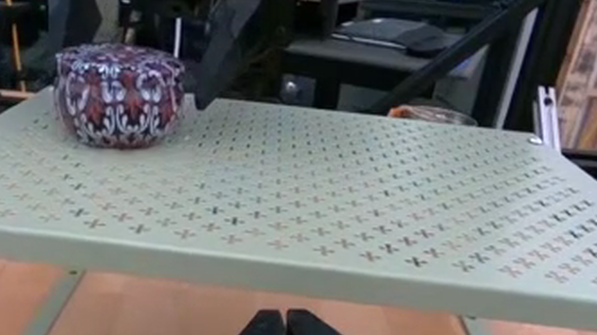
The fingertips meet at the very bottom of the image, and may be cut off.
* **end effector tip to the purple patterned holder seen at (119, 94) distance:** 17 cm
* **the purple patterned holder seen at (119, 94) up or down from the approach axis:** up
